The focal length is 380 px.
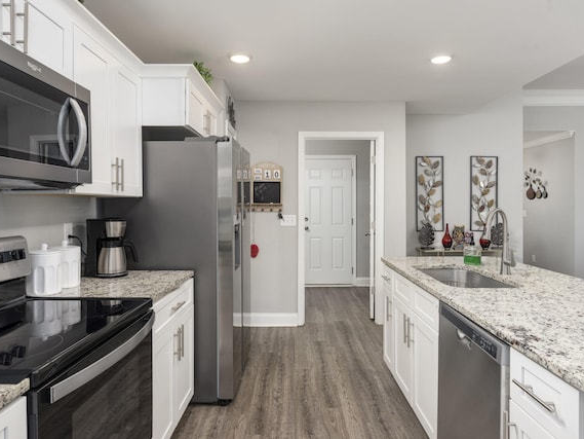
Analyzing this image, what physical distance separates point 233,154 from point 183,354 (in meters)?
1.24

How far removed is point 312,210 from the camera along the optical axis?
20.2 feet

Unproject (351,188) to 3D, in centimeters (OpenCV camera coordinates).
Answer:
(96, -49, 612)

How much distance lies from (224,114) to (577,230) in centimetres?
519

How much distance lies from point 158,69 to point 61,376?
192cm

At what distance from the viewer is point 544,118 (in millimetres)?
5220

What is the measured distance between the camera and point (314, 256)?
6.19m

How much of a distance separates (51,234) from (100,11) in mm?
1337

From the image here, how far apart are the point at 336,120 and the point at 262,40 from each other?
171 centimetres

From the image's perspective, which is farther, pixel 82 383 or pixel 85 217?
pixel 85 217

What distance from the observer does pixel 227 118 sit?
367cm

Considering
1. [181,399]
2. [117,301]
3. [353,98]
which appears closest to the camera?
[117,301]

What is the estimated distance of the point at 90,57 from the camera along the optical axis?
1.76m

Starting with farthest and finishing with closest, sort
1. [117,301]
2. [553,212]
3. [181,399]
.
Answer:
1. [553,212]
2. [181,399]
3. [117,301]

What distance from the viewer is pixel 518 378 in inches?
45.2

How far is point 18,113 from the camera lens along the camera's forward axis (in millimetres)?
1209

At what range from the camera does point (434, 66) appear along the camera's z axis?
3.14m

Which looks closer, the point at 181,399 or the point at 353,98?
the point at 181,399

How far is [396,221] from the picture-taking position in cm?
425

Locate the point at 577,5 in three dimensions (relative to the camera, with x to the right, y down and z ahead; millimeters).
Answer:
(1634, -1222, 2160)

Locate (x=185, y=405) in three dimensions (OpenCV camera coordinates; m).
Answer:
(-0.62, 1.08, 2.23)

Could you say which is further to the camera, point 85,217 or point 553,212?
point 553,212

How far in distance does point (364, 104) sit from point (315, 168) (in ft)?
6.64
